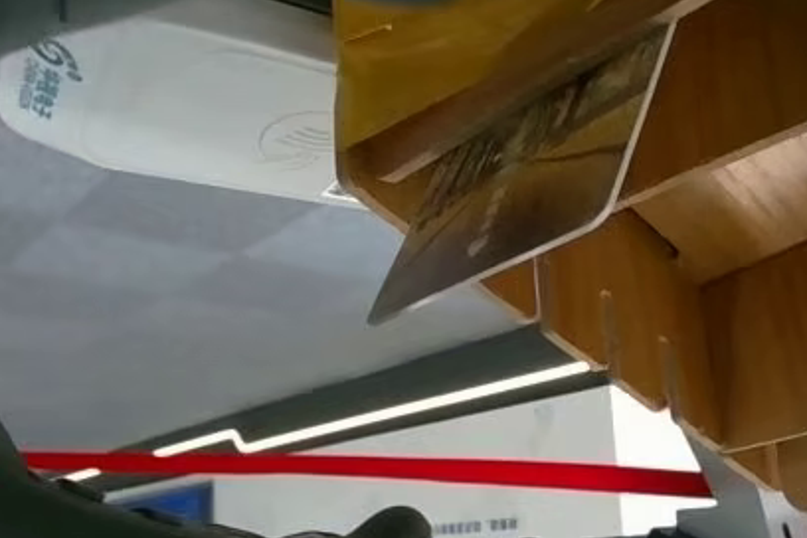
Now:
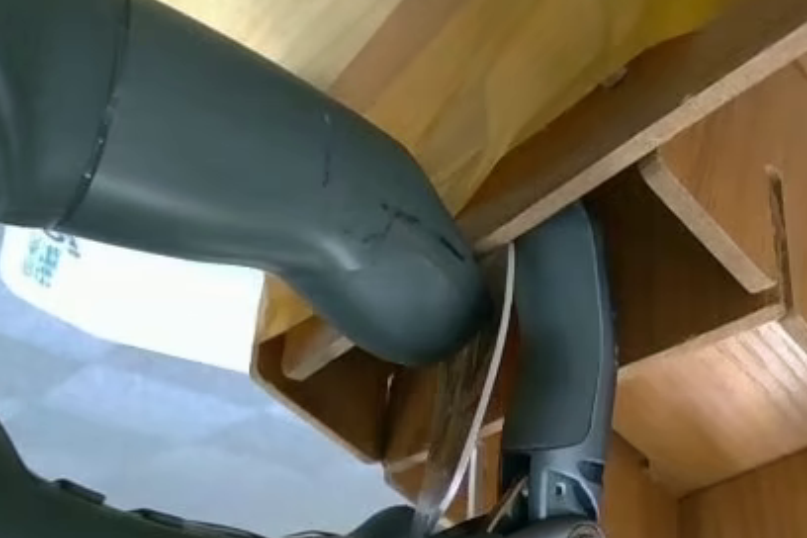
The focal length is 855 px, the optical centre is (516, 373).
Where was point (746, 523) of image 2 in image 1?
[780, 302]
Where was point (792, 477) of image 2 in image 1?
out of view
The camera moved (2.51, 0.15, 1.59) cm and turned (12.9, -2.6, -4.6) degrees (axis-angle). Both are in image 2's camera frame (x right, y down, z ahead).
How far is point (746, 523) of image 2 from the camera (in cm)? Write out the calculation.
Match in image 1: (780, 302)
Lens distortion: small
Corrected for the turn = (780, 302) rotated by (-12.9, 2.6, 4.6) degrees = (823, 519)
Parallax in x = 823 - 746 = 77 px
Pixels from centre = 823 - 516 = 307 px
Depth = (focal length · move right - pixels from centre · move ahead) / parallax = (855 · 2.51 - 307 · 1.59) / 77 = (2146.05 - 488.13) / 77 = 1657.92 / 77 = 21.5 cm
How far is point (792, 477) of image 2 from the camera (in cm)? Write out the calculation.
Match in image 1: out of view, so can't triangulate
Depth by eye ≈ 20.6 cm
